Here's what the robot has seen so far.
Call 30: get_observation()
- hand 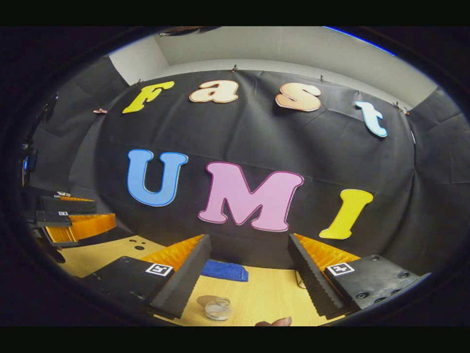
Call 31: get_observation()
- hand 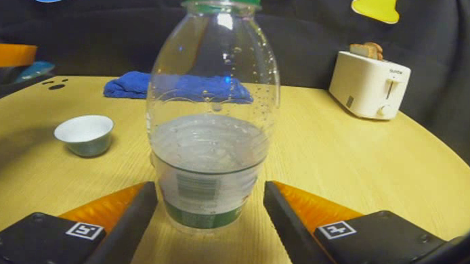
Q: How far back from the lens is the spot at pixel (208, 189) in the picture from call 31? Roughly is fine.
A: I'd estimate 11 cm.
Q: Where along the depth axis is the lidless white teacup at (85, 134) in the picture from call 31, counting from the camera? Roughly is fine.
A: About 25 cm from the camera.
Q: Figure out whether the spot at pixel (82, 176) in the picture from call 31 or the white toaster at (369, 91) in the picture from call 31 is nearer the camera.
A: The spot at pixel (82, 176) in the picture from call 31 sits closer.
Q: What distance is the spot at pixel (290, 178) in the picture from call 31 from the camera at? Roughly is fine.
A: About 24 cm.
